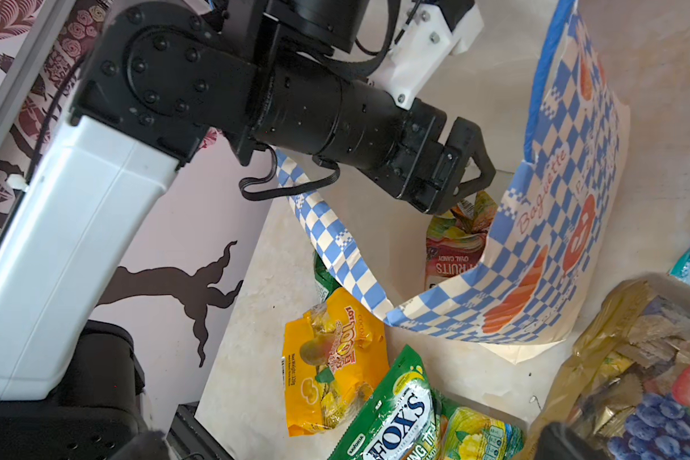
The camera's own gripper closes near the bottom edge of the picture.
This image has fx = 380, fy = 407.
To be in line with the fruit-candy packet located at (334, 343), the fingertips should slide 27 mm left.
Looking down the gripper's axis, the fingertips are behind the blue-and-white checked paper bag located at (546, 234) by 133 mm.
In the gripper's frame, the green packet located at (425, 452) sits relative to its pointing line, up or down, at 271 mm down.
To center on the green packet located at (425, 452), the arm must translate right.
To be level with the fruit-candy packet located at (334, 343), the gripper must still advance 310 mm.
Relative to the end effector, the blue-and-white checked paper bag located at (546, 234) falls on the right.
